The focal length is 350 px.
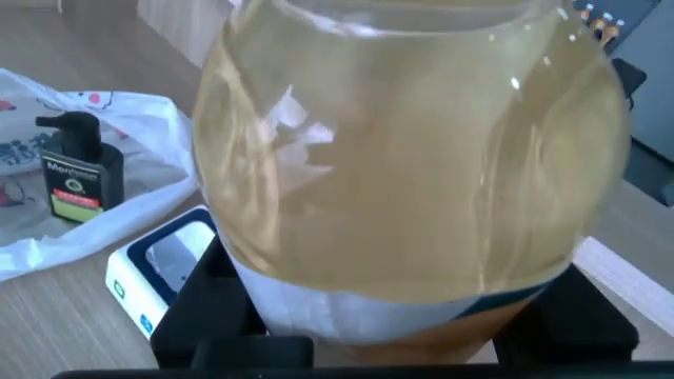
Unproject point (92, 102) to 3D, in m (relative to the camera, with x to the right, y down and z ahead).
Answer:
(-0.330, -0.115, 0.458)

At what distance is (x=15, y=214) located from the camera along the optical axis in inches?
14.47

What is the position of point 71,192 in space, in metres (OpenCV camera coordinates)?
(-0.282, 0.005, 0.360)

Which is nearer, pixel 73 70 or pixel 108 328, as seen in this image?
pixel 108 328

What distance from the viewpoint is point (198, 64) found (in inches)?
27.73

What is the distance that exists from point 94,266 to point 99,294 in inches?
1.33

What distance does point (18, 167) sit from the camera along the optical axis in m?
0.39

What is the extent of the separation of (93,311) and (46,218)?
0.13 meters

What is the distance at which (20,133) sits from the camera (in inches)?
16.20

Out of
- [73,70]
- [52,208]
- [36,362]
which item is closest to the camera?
[36,362]

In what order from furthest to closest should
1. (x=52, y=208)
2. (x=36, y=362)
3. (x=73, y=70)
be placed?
(x=73, y=70) > (x=52, y=208) > (x=36, y=362)

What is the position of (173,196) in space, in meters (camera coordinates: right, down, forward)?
(-0.183, 0.010, 0.384)

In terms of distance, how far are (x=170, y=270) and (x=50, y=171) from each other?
160mm

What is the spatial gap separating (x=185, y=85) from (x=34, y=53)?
0.23 m

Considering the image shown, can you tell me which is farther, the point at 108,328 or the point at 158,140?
the point at 158,140

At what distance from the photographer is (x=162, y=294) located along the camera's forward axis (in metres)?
0.32

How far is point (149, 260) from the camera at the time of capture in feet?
1.10

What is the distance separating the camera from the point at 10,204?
1.215ft

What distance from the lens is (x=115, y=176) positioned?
14.39 inches

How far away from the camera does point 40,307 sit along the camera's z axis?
0.32 metres

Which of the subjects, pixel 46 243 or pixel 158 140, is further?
pixel 158 140

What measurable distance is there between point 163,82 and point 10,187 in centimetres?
34.9

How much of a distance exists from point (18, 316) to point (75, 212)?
114 mm
